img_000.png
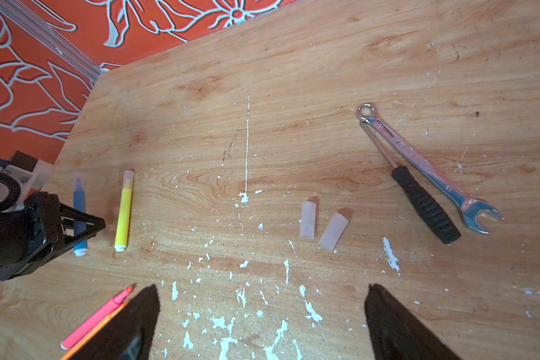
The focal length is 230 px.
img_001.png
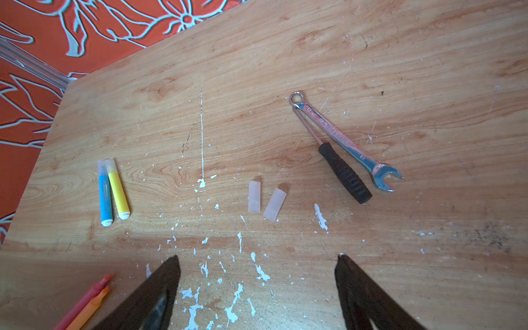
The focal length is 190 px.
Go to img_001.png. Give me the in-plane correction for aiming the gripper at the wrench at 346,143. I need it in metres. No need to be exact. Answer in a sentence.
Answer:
Getting the TCP in line with the wrench at 346,143 takes 0.11 meters to the right and 0.00 meters up.
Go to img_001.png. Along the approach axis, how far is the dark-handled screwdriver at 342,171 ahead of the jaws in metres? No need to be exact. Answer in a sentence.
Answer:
Depth-wise, along the approach, the dark-handled screwdriver at 342,171 lies in front of the fingers by 0.11 meters.
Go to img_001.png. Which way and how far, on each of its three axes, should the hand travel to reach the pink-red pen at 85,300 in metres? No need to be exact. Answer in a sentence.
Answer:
Measured from the fingertips in the gripper frame, the pink-red pen at 85,300 lies 0.26 meters to the left, 0.22 meters down and 0.10 meters forward.
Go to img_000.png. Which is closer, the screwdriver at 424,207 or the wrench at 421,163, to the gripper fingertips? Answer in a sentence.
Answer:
Of the screwdriver at 424,207 and the wrench at 421,163, the one with less distance to the fingertips is the screwdriver.
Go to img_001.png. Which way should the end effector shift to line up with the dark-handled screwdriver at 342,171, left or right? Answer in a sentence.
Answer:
In the photo, the dark-handled screwdriver at 342,171 is found to the right of the gripper.
